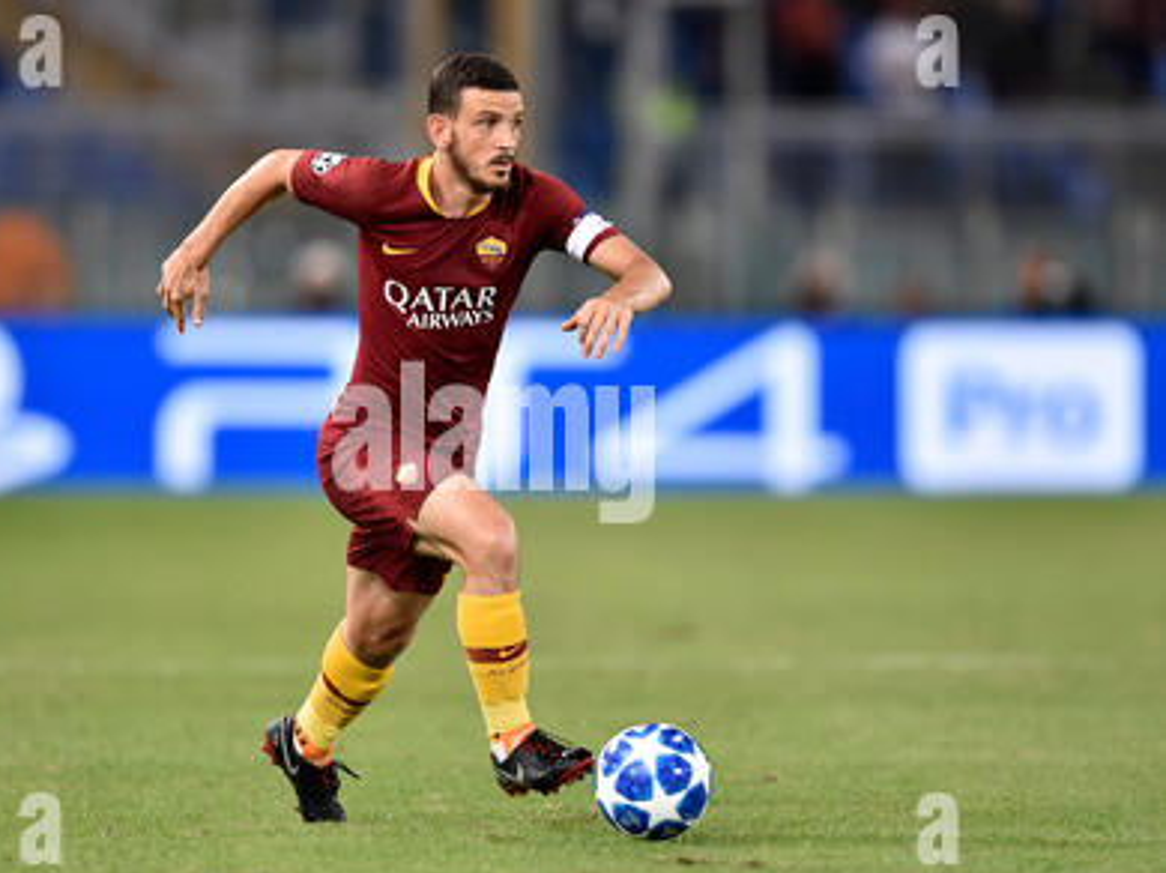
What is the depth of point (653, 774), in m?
12.891
